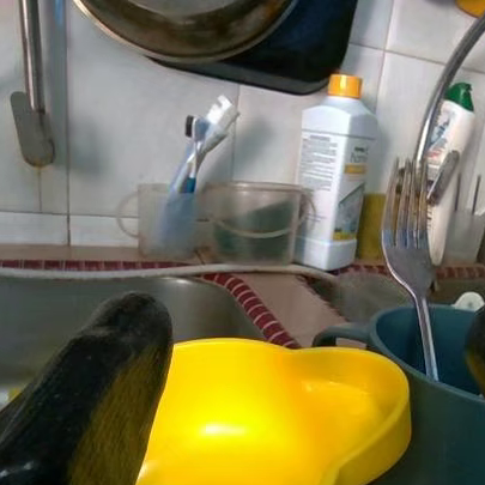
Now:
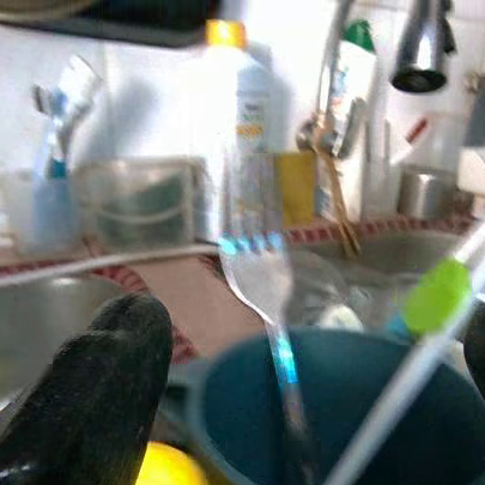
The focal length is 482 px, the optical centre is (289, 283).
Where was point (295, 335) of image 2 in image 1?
[430, 309]
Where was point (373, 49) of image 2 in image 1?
[472, 109]
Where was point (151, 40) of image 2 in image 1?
[279, 85]
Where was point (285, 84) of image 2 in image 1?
[386, 135]
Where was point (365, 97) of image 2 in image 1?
[461, 151]
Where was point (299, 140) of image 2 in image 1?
[393, 184]
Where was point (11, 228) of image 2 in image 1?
[140, 231]
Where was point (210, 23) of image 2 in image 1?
[333, 76]
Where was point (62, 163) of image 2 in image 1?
[194, 181]
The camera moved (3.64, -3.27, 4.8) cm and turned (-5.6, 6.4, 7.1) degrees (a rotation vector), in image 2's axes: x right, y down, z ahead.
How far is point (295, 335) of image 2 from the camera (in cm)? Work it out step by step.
Match in image 1: (430, 309)
Lens distortion: small
Without the rotation = (430, 309) rotated by (5.6, -6.4, -7.1) degrees = (373, 248)
Parallax in y = 248 - 335 = -87 px
Pixels from centre = 248 - 283 = -35 px
Depth = (focal length * move down - pixels from centre * move ahead) / parallax = (482 * (-3.27) - (-35) * 4.8) / (-87) = (-1576.14 - (-168)) / (-87) = -1408.14 / (-87) = 16.2 cm
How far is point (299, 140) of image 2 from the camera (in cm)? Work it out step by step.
Match in image 1: (393, 184)
Lens distortion: small
Without the rotation = (393, 184) rotated by (5.6, -6.4, -7.1) degrees = (324, 127)
Parallax in x = 324 - 299 = 25 px
Pixels from centre = 324 - 289 = 35 px
Depth = (focal length * move right - pixels from centre * move ahead) / parallax = (482 * 3.64 - 35 * 4.8) / 25 = (1754.48 - 168) / 25 = 1586.48 / 25 = 63.5 cm
